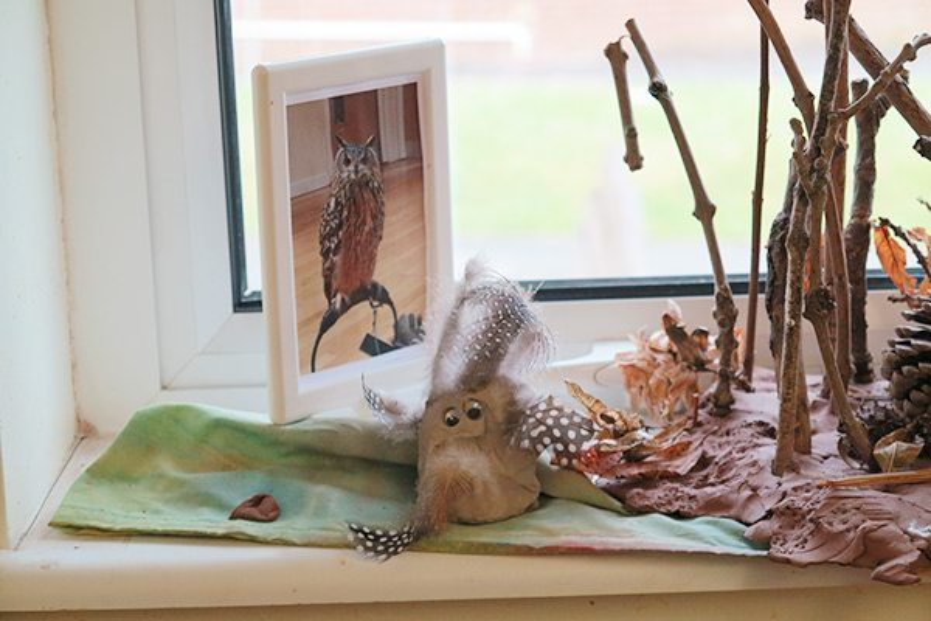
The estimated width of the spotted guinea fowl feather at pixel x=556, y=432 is 3 cm.
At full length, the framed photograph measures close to 19 cm.
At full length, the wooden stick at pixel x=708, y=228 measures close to 21 cm.
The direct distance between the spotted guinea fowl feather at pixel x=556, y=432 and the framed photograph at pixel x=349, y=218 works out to 16 cm.
